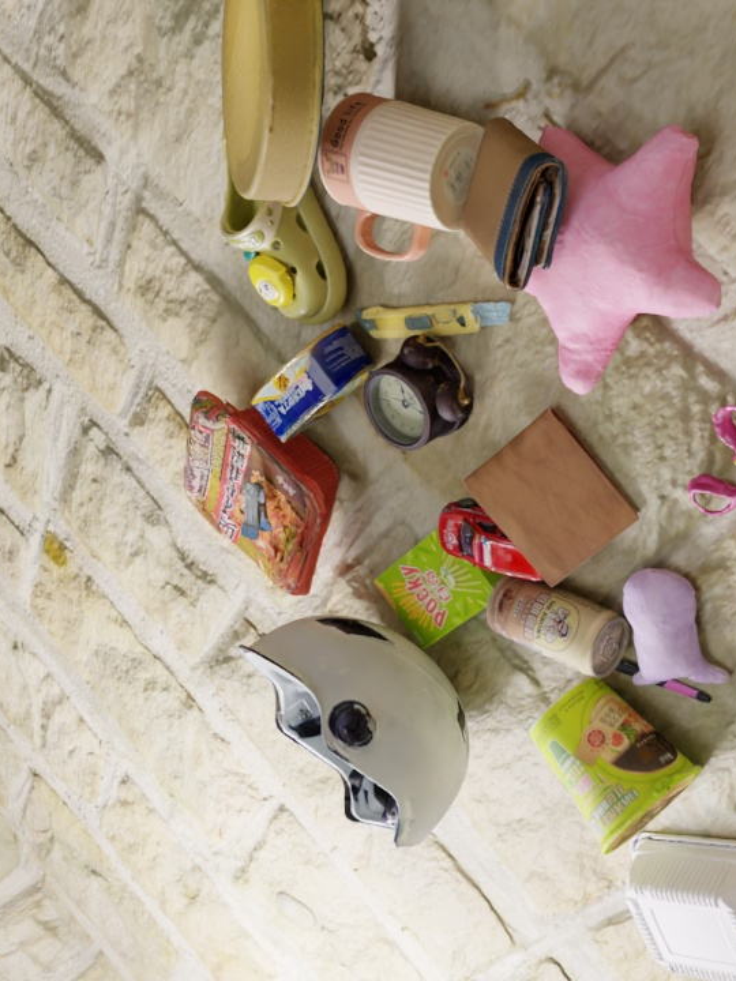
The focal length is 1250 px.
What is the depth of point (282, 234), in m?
1.020
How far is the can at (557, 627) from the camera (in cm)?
106.9
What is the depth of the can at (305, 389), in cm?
112.3
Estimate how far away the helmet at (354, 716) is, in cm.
122.6
